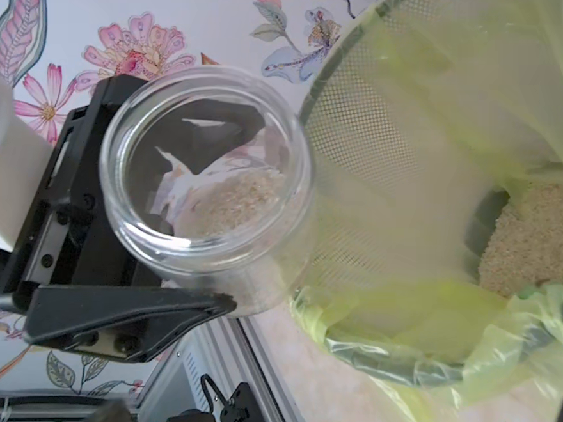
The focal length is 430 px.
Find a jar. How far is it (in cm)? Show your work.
Pixel: (182, 169)
Endpoints: (108, 128), (313, 229)
Apparent size = sqrt((313 - 108)**2 + (229 - 128)**2) = 229 px
Actual size ~ 9.3 cm
Distance from the camera = focal length * actual size / apparent size = 430 * 9.3 / 229 = 17.5 cm
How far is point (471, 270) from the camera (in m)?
0.425
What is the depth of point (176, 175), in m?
0.186
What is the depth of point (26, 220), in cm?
20.2
